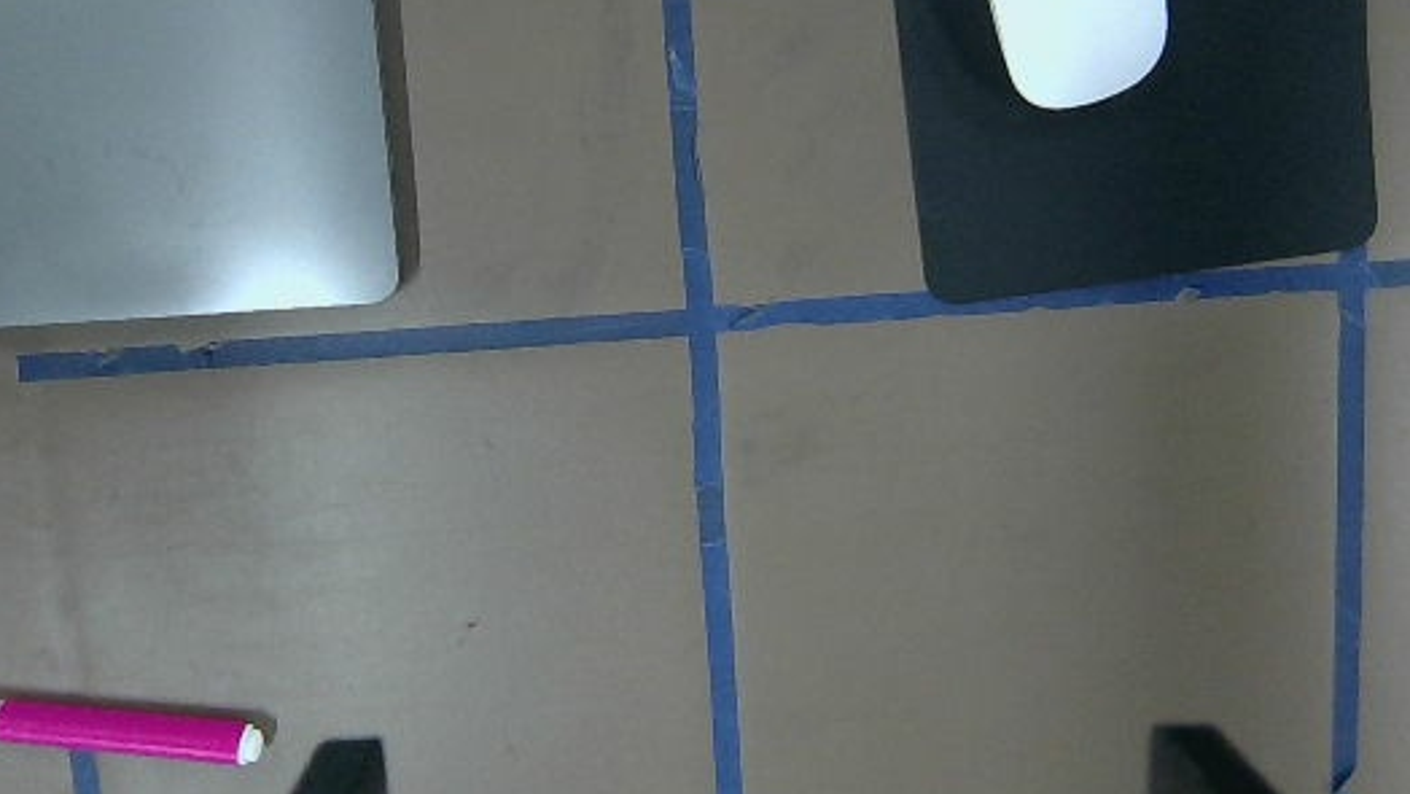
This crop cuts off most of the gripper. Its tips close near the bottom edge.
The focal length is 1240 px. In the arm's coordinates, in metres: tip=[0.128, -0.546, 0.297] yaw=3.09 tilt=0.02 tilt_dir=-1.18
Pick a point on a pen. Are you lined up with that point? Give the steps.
Pen: pixel (79, 722)
Spot straight below the gripper: (709, 403)
Gap right in the image ≈ -0.238 m
Gap up in the image ≈ -0.117 m
Image right, in the arm's axes = (cos(yaw), sin(yaw)) = (cos(3.09), sin(3.09)) = (-0.999, 0.052)
Image up, in the arm's axes = (-sin(yaw), cos(yaw)) = (-0.052, -0.999)
Move = gap right × image right + gap up × image up = -0.238 × (-0.999, 0.052) + (-0.117) × (-0.052, -0.999) = (0.244, 0.105) m
New position = tip + move = (0.128, -0.546) + (0.244, 0.105) = (0.372, -0.441) m
Distance to move = √(0.244² + 0.105²) = 0.266 m
Lined up (within 0.02 m)? 0.266 ≥ 0.02, so no
